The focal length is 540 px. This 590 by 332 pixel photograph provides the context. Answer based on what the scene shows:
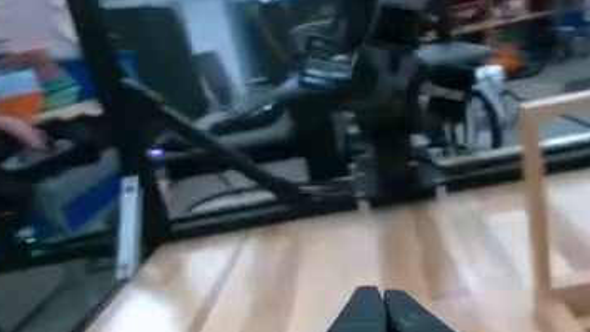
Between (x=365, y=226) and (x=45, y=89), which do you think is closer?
(x=365, y=226)

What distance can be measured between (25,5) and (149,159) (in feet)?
8.626

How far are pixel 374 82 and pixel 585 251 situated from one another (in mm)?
274

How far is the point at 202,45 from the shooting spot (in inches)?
202.79

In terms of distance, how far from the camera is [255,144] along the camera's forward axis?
1201 millimetres

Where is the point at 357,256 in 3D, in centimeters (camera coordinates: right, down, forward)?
(7.3, 10.5, 61.5)

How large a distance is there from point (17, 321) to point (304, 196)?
0.399 metres

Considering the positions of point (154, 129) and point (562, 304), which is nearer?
point (562, 304)

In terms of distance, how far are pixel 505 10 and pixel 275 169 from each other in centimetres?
475.3

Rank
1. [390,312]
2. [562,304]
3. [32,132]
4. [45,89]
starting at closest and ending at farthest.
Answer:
1. [390,312]
2. [562,304]
3. [32,132]
4. [45,89]

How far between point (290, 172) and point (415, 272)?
2.255 feet

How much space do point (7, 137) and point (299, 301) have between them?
1.854 feet

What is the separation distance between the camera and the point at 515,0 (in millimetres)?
5179

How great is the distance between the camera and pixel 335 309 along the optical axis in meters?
0.502

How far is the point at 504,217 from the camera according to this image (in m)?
0.627

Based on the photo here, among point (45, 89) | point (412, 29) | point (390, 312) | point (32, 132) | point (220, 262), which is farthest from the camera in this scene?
point (45, 89)

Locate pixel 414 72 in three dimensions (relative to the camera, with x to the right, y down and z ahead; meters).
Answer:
(0.128, -0.098, 0.578)

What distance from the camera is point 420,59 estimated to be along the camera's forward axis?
586mm

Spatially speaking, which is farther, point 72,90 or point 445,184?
point 72,90

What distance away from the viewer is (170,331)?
53.8 centimetres

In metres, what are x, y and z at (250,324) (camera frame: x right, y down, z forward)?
(-0.042, 0.154, 0.514)

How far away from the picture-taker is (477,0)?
5.219m

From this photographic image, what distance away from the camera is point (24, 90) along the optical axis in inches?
101.81
